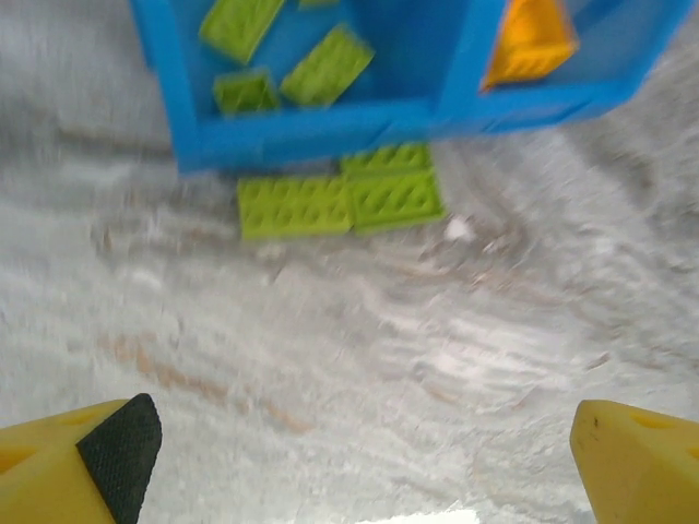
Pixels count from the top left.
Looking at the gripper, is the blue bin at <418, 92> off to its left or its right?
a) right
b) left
a
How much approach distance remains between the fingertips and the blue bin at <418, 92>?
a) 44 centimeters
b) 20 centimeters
b
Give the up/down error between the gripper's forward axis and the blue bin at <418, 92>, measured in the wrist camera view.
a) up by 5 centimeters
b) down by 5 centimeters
a
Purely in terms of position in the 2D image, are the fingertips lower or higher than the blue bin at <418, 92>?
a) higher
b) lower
b
